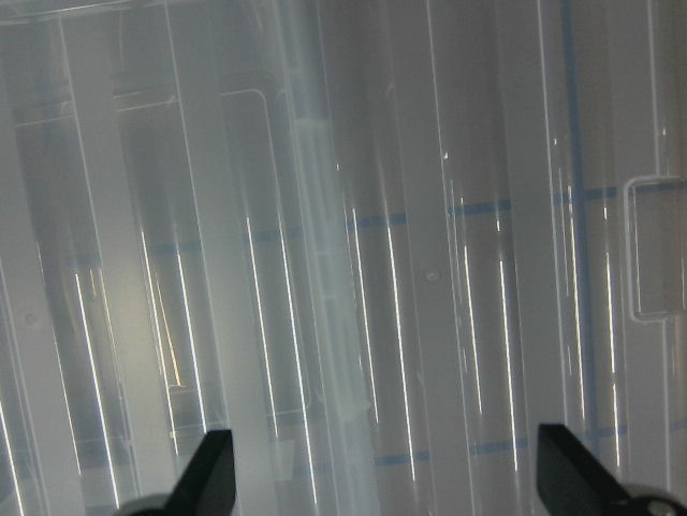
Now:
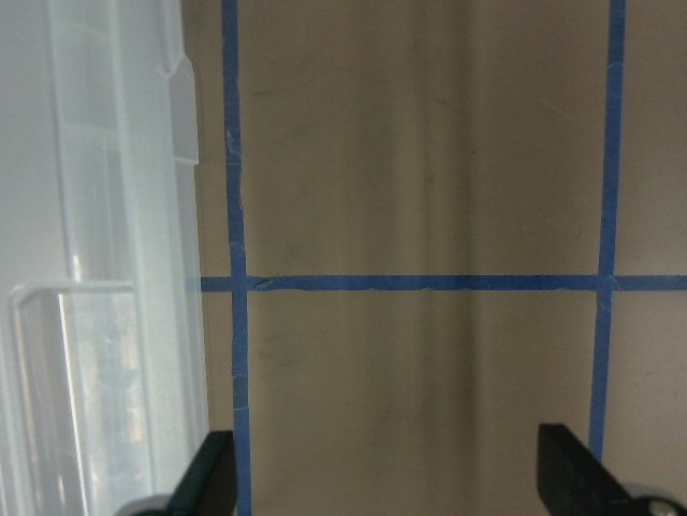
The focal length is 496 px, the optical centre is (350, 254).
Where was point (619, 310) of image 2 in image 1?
[591, 213]
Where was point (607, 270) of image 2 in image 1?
[579, 187]
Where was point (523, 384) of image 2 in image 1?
[532, 273]
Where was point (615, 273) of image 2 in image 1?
[585, 189]
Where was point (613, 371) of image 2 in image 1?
[592, 256]
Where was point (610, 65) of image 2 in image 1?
[565, 49]
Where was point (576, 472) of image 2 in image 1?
on the gripper
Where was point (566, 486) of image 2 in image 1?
on the gripper
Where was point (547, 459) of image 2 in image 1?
on the gripper
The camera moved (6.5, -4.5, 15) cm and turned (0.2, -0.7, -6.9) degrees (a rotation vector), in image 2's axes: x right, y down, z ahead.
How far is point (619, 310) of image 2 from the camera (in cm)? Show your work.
In image 1: (591, 213)
Lens distortion: small
Without the rotation = (591, 213) rotated by (-0.2, 0.7, 6.9) degrees = (602, 244)
Disparity in y = 244 - 310 = -66 px
Pixels from centre = 244 - 254 = -10 px
Depth = (focal length * move down - pixels from centre * move ahead) / disparity = (496 * (-4.5) - (-10) * 15) / (-66) = (-2232 - (-150)) / (-66) = -2082 / (-66) = 31.5 cm
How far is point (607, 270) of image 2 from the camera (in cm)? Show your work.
In image 1: (579, 187)
Lens distortion: small
Without the rotation = (579, 187) rotated by (-0.2, 0.7, 6.9) degrees = (593, 217)
Disparity in y = 217 - 270 = -53 px
Pixels from centre = 217 - 254 = -37 px
Depth = (focal length * move down - pixels from centre * move ahead) / disparity = (496 * (-4.5) - (-37) * 15) / (-53) = (-2232 - (-555)) / (-53) = -1677 / (-53) = 31.6 cm
